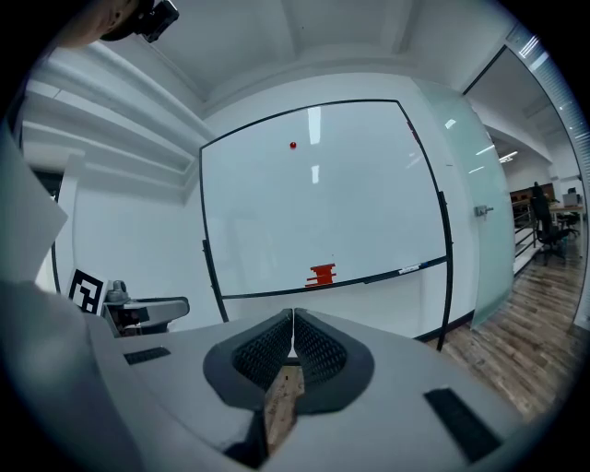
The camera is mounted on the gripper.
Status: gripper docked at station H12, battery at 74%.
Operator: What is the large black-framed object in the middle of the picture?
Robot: It is a whiteboard.
Operator: dist pixel (313, 305) to the spot near (294, 146)? Use centimeters. Digits only.
Robot: 95.8
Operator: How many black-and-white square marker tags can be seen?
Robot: One
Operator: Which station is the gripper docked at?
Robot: Station H12
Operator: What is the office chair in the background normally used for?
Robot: Sitting on
